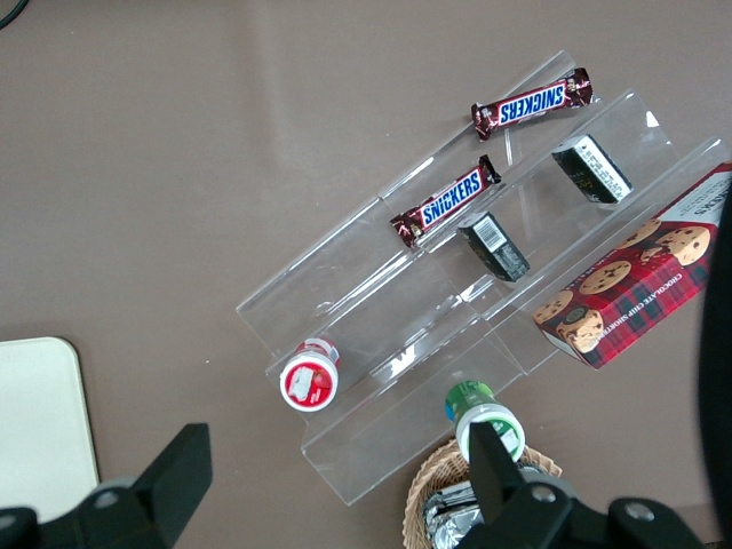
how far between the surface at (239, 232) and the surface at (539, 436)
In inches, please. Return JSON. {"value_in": 19.0}
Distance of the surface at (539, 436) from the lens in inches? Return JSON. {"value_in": 24.3}
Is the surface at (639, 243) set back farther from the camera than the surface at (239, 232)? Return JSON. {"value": false}
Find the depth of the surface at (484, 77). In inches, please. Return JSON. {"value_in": 22.5}
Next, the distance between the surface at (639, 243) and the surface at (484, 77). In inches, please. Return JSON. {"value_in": 11.3}
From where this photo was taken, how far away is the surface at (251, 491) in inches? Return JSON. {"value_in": 24.3}
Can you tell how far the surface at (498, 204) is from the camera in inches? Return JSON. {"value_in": 23.0}
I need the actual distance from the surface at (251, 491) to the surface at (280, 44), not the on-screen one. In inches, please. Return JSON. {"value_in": 23.0}
